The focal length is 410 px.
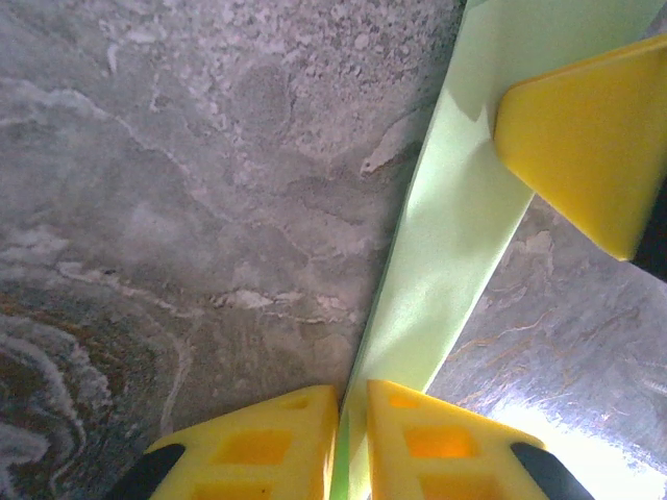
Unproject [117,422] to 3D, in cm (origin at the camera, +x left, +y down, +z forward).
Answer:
(3.7, 2.9, 6.8)

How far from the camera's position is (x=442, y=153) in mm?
90

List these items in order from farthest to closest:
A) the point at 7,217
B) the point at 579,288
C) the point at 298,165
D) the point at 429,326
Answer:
the point at 579,288 → the point at 429,326 → the point at 298,165 → the point at 7,217

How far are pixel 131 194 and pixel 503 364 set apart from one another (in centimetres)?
11.3

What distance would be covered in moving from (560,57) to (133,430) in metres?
0.12

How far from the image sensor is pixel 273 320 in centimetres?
8.0

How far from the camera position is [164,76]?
6.1cm

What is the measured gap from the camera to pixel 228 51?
0.07m

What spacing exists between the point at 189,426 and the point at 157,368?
14 millimetres

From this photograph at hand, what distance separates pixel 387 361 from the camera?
95mm

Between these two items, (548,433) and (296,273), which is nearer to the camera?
(296,273)

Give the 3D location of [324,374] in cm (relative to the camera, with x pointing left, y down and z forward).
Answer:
(0.3, 2.7, 9.0)

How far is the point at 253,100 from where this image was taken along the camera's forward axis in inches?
2.72

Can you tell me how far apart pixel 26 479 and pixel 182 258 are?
1.62 inches

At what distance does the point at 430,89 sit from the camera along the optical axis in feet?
0.29

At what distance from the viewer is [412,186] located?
90 millimetres

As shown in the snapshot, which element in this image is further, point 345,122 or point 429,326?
point 429,326

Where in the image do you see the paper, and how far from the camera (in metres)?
[459, 229], 0.097 metres
